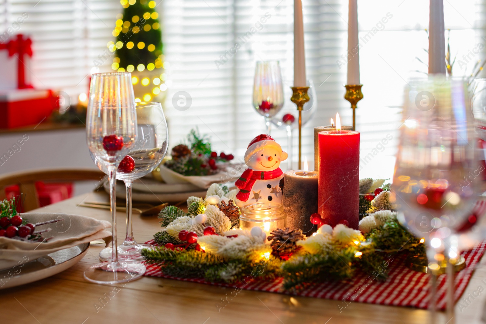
Q: What's the range from the camera to the snowman figurine, in inches? Digits only.
A: 34.8
Q: Work out how far the gray pillar candle at 300,199 is from the camera's viewpoint. Give it in inches. Digits only.
A: 33.7
Q: Estimate depth: the red pillar candle at 339,178. Give it in inches. Digits only.
A: 32.3
Q: How far away does the glass jar lantern sit from the point where this was shot, in inches? Digits only.
A: 33.0
Q: camera to the wine glass at 110,153 distance pls
Give it in inches. Digits only.
A: 30.8
Q: How far does the camera sit from the spot at 409,181, in inches? Digits only.
A: 25.2
